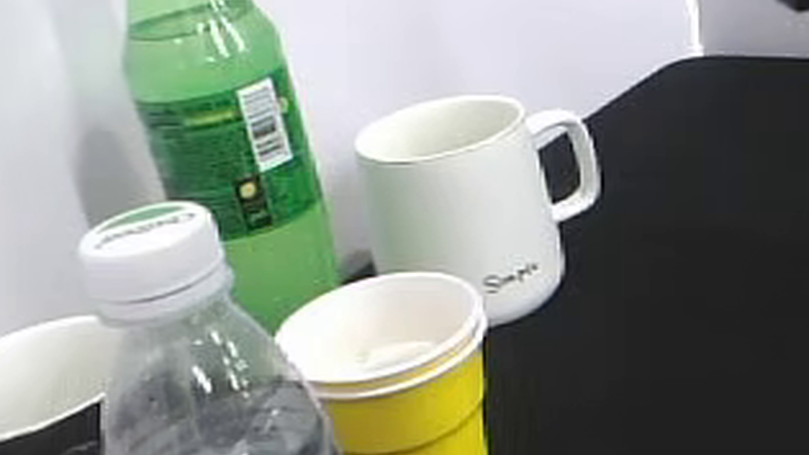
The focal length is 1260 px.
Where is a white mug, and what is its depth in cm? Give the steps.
Position in the image: (463, 206)
Endpoints: (357, 139), (558, 230)
Apparent size = sqrt((558 - 357)**2 + (230 - 139)**2) = 221 px
Real size ~ 10.8 cm
Distance from the camera = focal length * real size / apparent size = 1260 * 10.8 / 221 = 61.6 cm
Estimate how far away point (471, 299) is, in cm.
43.9
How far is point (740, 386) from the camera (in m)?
0.502
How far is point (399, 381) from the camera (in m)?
0.411
